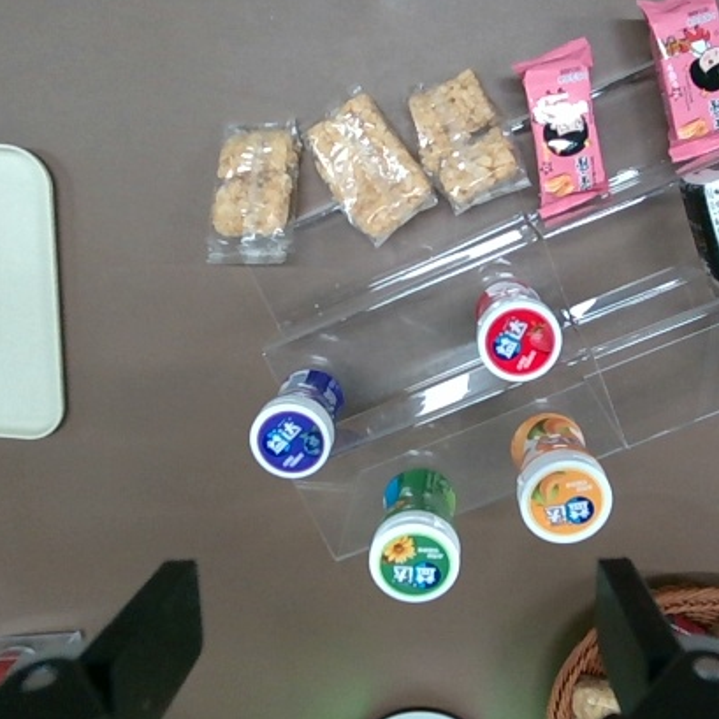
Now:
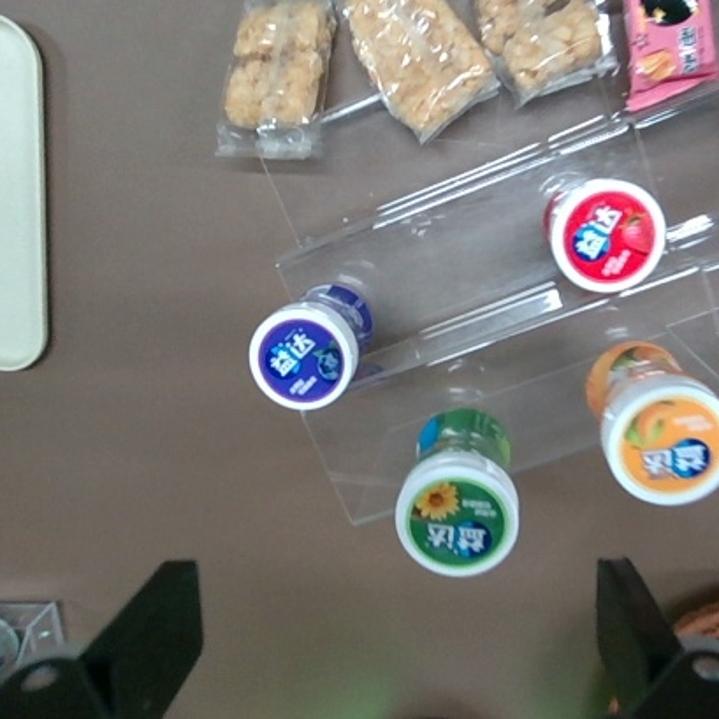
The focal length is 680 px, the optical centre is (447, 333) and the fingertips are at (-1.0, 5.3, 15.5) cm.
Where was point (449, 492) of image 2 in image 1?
[408, 543]
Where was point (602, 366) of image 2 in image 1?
[521, 434]
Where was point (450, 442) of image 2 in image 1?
[408, 501]
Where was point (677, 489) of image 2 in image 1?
[571, 532]
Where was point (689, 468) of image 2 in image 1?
[579, 517]
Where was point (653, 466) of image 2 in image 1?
[553, 517]
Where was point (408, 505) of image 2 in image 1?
[378, 553]
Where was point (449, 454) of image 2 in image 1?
[407, 513]
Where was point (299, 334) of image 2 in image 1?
[289, 422]
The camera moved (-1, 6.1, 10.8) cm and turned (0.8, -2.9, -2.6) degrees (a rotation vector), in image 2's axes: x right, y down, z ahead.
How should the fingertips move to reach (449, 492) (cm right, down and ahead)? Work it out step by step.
In image 1: (408, 543)
Lens distortion: small
With the camera's turn undone = (408, 543) rotated by (-0.8, 2.9, 2.6) degrees = (433, 552)
Shift in y = 552 - 492 = 60 px
Pixels from centre = 552 - 333 = 219 px
Depth = (focal length × move down - pixels from centre × move ahead) / shift = (680 × 6.1 - 219 × 10.8) / 60 = (4148 - 2365.2) / 60 = 1782.8 / 60 = 29.7 cm
Right of the camera = (x - centre x) × depth / focal length = (449 - 447) × 29.7 / 680 = 0.1 cm
Down from the camera = (y - centre y) × depth / focal length = (492 - 333) × 29.7 / 680 = 6.9 cm
Offset = (right, down, depth) - fingertips = (0.1, 6.9, 29.7) - (-1.0, 5.3, 15.5) = (1.1, 1.6, 14.2) cm
Between the fingers? no
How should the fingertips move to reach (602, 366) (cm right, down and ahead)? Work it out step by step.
In image 1: (521, 434)
Lens distortion: small
With the camera's turn undone = (521, 434) rotated by (-0.8, 2.9, 2.6) degrees = (551, 449)
Shift in y = 449 - 366 = 83 px
Pixels from centre = 449 - 333 = 116 px
Depth = (focal length × move down - pixels from centre × move ahead) / shift = (680 × 6.1 - 116 × 10.8) / 83 = (4148 - 1252.8) / 83 = 2895.2 / 83 = 34.9 cm
Right of the camera = (x - centre x) × depth / focal length = (602 - 447) × 34.9 / 680 = 8.0 cm
Down from the camera = (y - centre y) × depth / focal length = (366 - 333) × 34.9 / 680 = 1.7 cm
Offset = (right, down, depth) - fingertips = (8.0, 1.7, 34.9) - (-1.0, 5.3, 15.5) = (9.0, -3.6, 19.4) cm
Between the fingers? no
